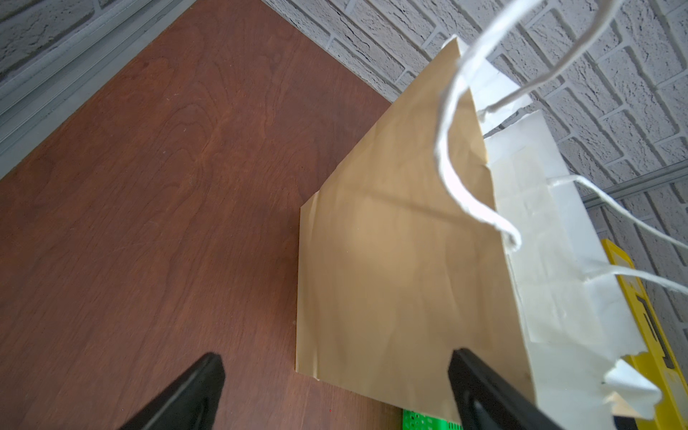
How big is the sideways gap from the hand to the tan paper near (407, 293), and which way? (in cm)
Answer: To be in line with the tan paper near (407, 293), the fingertips should slide 4.3 cm right.
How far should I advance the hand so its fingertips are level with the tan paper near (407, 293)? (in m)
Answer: Counting only the direction the gripper points, the tan paper near (407, 293) is ahead of the jaw tips by 0.054 m.
